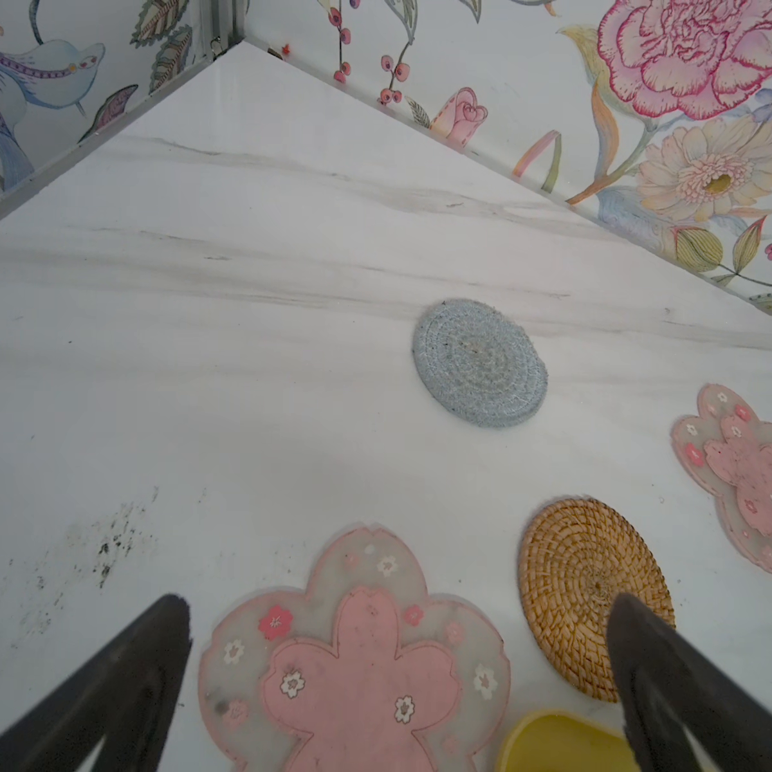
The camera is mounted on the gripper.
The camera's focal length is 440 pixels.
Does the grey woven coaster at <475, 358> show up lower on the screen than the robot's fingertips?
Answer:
no
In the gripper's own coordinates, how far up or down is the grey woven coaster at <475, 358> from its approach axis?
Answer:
down: 5.2 centimeters
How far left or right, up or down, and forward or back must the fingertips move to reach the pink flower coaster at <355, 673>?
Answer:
left: 2.0 centimeters, down: 13.4 centimeters, forward: 7.0 centimeters
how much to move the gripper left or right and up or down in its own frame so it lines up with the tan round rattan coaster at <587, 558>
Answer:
right: 12.3 centimeters, down: 13.6 centimeters
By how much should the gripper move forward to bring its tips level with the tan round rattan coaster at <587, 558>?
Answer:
13.7 centimeters
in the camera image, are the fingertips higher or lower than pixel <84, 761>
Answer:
higher
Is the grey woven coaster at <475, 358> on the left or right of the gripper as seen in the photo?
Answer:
right
